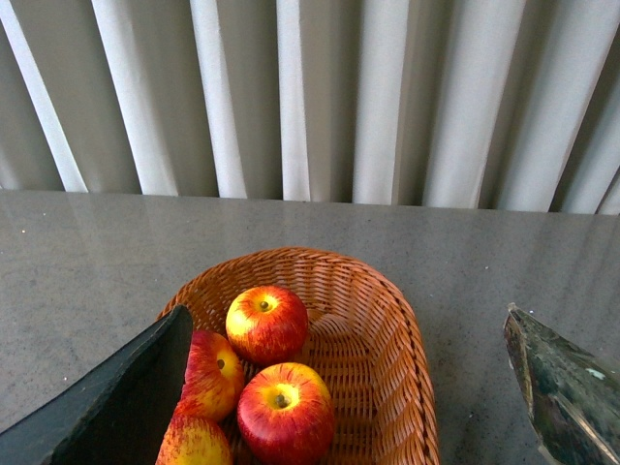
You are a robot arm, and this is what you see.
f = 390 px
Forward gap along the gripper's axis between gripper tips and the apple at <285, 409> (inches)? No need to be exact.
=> 4 inches.
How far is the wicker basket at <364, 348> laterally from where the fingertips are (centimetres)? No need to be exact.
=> Right: 5 centimetres.
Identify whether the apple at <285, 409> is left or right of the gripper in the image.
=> Left.
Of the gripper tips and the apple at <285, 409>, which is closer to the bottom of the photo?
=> The apple at <285, 409> is closer to the bottom edge than the gripper tips.
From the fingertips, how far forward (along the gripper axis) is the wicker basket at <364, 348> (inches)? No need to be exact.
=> 8 inches.
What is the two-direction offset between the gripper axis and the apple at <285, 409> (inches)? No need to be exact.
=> Left: 1 inch and down: 6 inches.
